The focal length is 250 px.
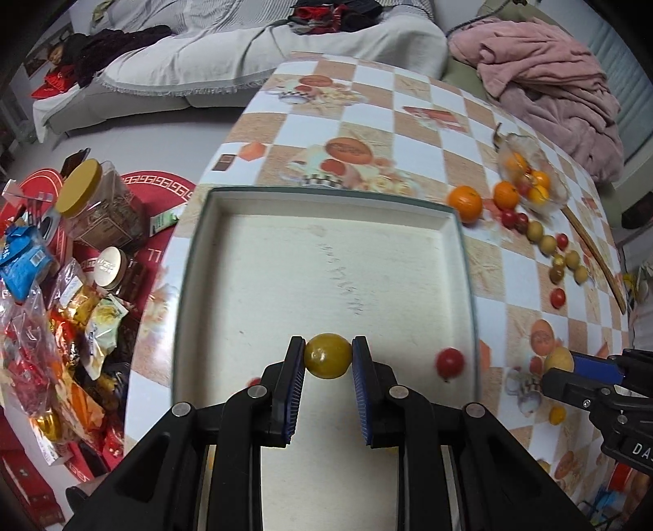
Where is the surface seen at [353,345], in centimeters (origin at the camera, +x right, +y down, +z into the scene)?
(1.1, 3.1, 11.5)

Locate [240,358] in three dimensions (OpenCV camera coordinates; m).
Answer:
(-0.063, 0.057, 0.167)

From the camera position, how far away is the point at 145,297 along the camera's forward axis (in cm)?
35.9

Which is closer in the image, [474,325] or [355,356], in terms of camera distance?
[355,356]

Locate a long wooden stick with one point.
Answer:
[596, 254]

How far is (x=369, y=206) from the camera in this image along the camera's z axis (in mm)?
199

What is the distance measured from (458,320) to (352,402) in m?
0.108

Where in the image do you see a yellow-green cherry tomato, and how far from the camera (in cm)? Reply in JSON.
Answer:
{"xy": [329, 355], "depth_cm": 11.1}

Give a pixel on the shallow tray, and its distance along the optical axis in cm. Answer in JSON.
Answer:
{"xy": [463, 262], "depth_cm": 18.6}

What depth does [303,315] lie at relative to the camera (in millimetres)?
182

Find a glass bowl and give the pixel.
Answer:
(530, 181)

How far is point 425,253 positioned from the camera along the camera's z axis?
211 mm

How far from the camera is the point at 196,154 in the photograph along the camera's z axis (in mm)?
910

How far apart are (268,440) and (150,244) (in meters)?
0.470

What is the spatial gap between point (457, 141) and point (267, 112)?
257 mm

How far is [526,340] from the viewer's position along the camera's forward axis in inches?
7.70

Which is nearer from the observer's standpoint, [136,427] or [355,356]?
[355,356]

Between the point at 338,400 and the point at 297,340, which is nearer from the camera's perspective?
the point at 297,340

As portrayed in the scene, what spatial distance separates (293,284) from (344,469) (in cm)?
14.6

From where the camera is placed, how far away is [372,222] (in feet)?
0.710

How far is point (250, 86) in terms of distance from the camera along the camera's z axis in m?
0.664
